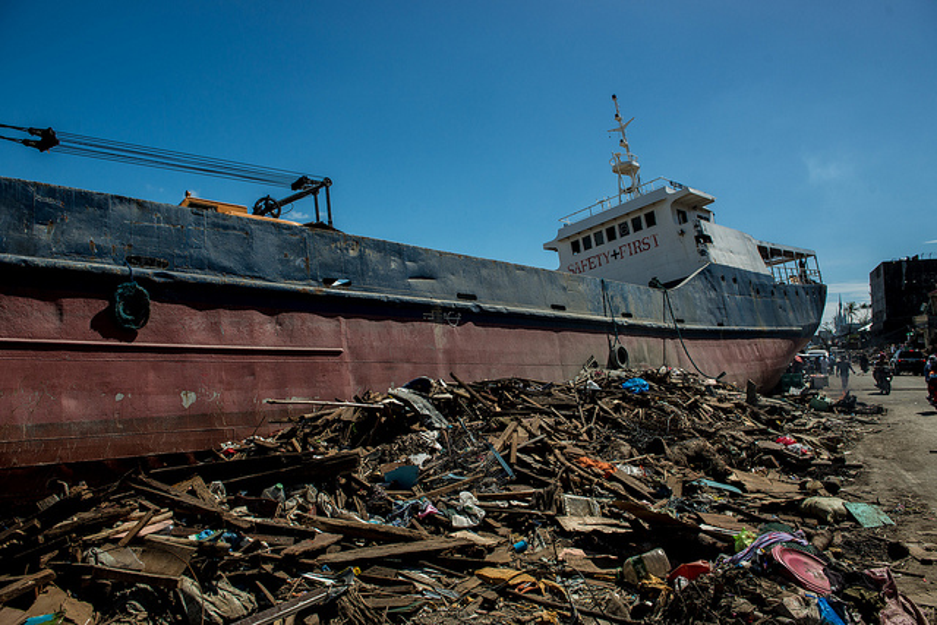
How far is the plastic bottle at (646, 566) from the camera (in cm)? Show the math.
Edges: (622, 575), (668, 560)
True span ≈ 32.3 cm
Apparent span = √((668 − 622)² + (575 − 560)²) = 48 px
Focal length ≈ 530 px
Depth = focal length × true span ÷ apparent span = 530 × 32.3 ÷ 48 = 356.6 cm
